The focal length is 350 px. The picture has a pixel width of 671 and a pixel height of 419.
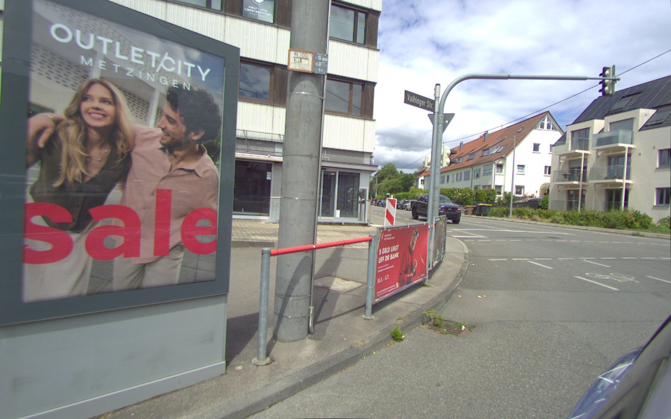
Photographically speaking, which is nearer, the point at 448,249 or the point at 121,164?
the point at 121,164

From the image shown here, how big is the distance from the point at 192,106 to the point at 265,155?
10911 mm

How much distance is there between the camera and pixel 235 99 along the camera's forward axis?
9.11 feet

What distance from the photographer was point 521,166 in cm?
4752

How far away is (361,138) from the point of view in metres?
15.1

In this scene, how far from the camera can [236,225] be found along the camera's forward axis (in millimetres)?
2842

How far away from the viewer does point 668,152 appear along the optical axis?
2573 centimetres

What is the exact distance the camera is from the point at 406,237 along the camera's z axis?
4.97 metres

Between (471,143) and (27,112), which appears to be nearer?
(27,112)

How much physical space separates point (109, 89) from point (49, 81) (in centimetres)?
31

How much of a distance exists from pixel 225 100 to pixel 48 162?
1.23 metres

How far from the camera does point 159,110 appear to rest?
2.45m

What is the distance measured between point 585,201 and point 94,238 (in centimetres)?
3858

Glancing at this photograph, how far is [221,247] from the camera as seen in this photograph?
8034mm

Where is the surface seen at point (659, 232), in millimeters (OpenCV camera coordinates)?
(19341, 1520, 20410)

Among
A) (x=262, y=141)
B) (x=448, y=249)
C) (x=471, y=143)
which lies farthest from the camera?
(x=471, y=143)

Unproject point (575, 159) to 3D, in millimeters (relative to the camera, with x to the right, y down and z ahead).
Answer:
(23295, -4204, 33083)

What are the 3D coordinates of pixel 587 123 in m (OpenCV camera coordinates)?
(23.53, -7.23, 31.80)

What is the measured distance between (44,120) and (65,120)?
0.10 m

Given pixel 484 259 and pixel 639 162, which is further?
pixel 639 162

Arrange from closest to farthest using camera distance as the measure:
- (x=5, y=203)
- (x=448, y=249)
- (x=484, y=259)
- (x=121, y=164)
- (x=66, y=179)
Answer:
(x=5, y=203) < (x=66, y=179) < (x=121, y=164) < (x=484, y=259) < (x=448, y=249)

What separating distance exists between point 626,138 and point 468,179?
31.7 m

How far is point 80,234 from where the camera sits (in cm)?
218
